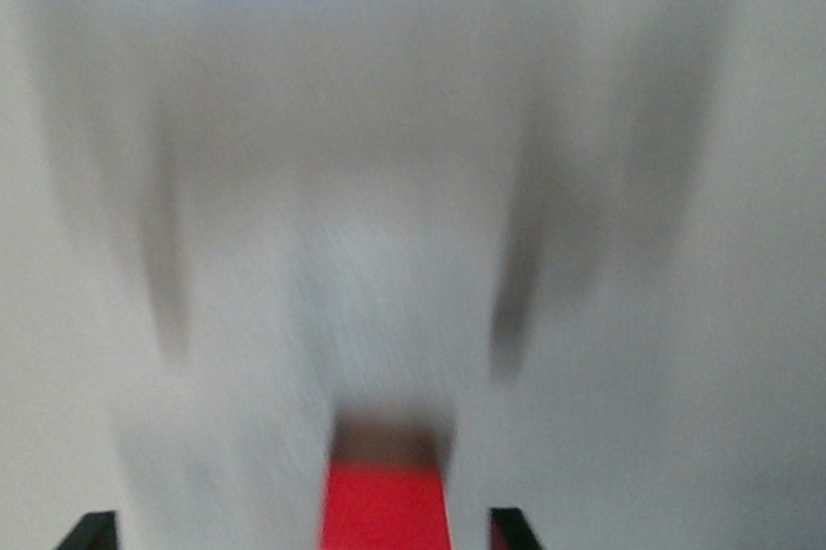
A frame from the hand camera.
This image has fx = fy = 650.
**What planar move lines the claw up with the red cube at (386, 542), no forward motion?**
For a straight-on approach to the red cube at (386, 542), shift the end effector 2.1 cm to the right and 1.0 cm down.

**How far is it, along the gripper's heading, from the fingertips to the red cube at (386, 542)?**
For the fingertips to be even with the red cube at (386, 542), the arm must advance 0.9 cm.

